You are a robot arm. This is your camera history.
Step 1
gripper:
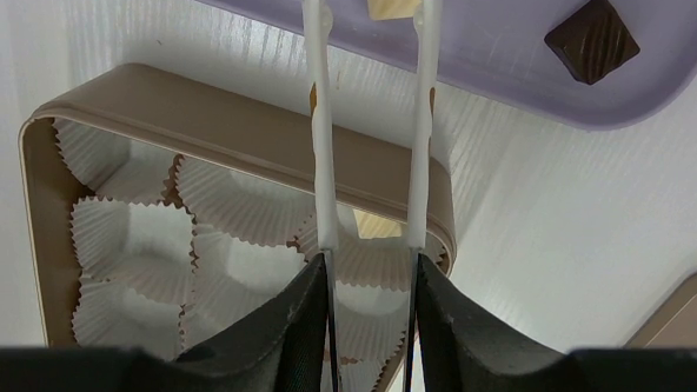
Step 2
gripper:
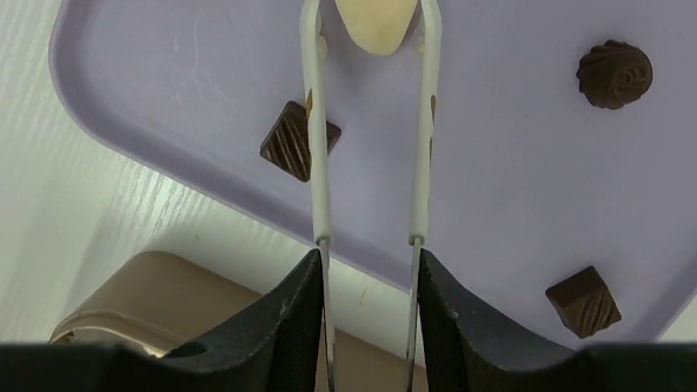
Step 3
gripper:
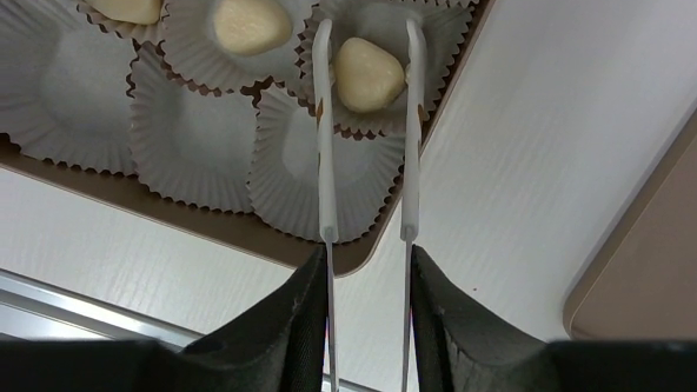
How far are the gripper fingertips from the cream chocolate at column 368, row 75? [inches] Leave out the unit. 3.4
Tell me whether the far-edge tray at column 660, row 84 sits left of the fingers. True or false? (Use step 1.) false
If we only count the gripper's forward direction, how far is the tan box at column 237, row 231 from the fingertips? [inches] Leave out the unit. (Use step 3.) 1.6
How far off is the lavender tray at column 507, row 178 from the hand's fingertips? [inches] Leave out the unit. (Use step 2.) 3.8
